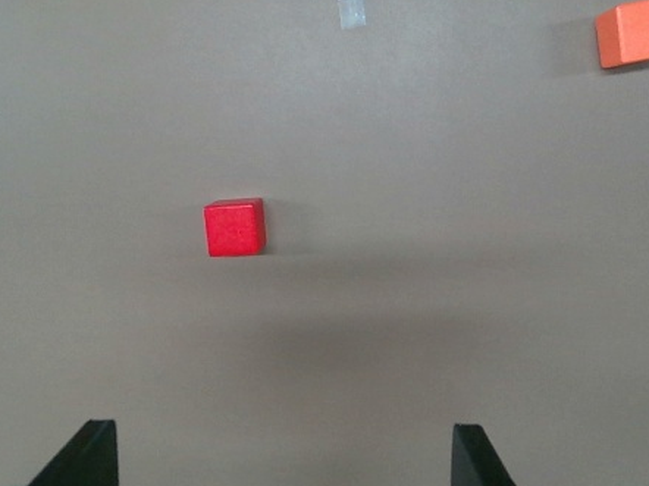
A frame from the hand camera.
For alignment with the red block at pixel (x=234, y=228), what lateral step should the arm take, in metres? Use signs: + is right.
-0.075
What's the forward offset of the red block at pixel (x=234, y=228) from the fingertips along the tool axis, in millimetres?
379
